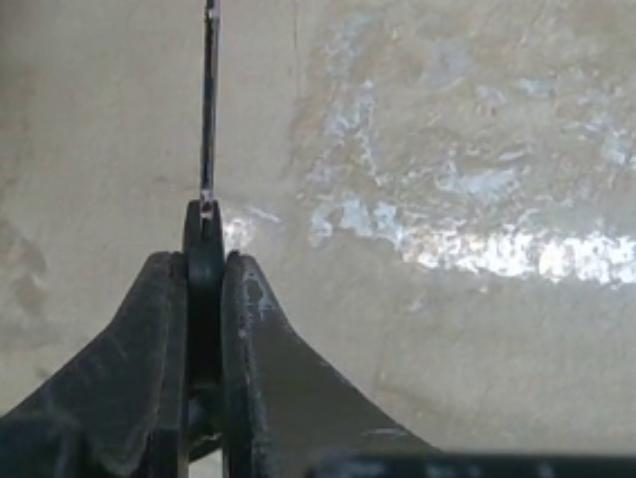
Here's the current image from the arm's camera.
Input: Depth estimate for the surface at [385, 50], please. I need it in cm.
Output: Depth: 27.8 cm.
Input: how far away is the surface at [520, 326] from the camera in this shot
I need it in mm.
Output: Its depth is about 257 mm.
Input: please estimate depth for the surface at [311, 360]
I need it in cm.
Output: The camera is 9.9 cm from the surface at [311, 360].
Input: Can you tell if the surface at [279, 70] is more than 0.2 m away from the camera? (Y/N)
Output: Y.
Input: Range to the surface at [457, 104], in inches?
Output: Roughly 10.6 in from the viewpoint.
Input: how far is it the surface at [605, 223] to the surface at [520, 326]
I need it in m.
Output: Looks like 0.037 m.
